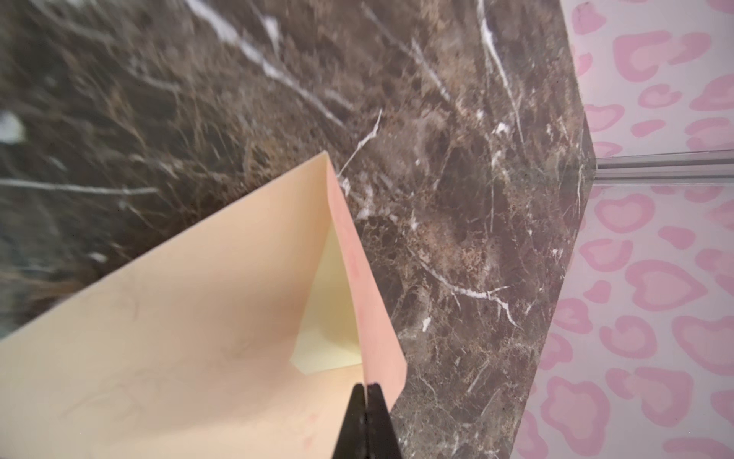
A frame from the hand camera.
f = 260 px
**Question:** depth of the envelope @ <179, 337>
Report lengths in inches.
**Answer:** 4.0 inches

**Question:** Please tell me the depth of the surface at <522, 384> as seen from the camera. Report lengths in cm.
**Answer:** 34.4 centimeters

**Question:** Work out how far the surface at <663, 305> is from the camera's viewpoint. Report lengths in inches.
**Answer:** 14.2 inches

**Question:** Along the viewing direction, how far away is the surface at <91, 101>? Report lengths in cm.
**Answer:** 8.1 centimeters

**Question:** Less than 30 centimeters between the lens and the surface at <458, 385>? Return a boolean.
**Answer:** True

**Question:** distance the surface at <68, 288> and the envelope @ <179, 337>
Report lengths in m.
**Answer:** 0.036 meters

